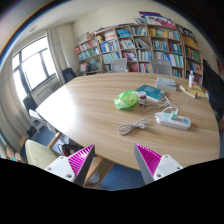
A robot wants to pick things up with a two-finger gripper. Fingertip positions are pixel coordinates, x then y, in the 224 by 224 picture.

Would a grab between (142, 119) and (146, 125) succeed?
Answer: No

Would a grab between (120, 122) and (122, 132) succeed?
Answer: No

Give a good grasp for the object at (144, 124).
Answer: [[132, 122], [137, 131]]

